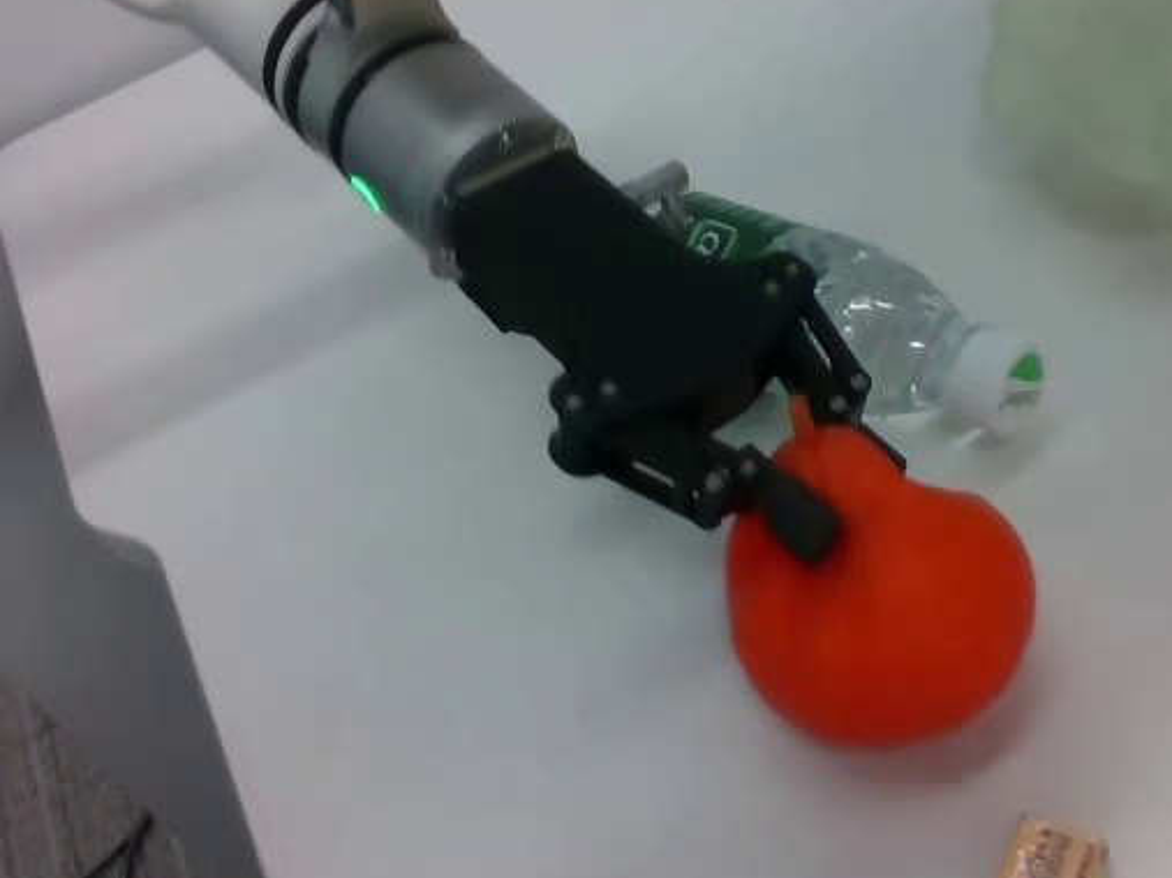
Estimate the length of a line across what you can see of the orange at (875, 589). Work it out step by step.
Real span ≈ 6.9 cm
Edges: (800, 728), (931, 488)
Span in the image = √((931 - 800)² + (728 - 488)²) = 273 px
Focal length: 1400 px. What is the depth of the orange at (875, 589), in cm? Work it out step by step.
Depth = focal length · real span / span in the image = 1400 · 6.9 / 273 = 35.4 cm
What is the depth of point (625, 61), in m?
0.735
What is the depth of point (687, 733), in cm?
41.6
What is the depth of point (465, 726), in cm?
43.9
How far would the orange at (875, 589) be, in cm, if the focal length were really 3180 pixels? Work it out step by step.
Depth = focal length · real span / span in the image = 3180 · 6.9 / 273 = 80.4 cm
